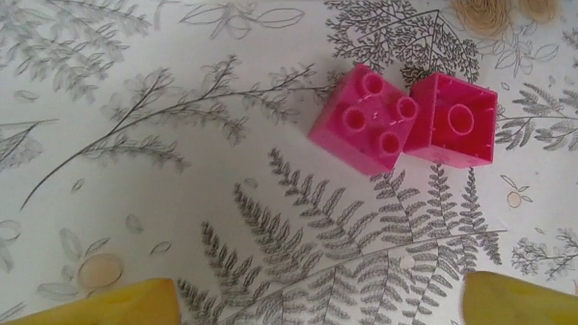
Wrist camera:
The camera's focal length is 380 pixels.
In this image, is the small magenta-pink lego brick at [365, 121] less than 2.9 centimeters from the tips of the fingers? (Y/N)
N
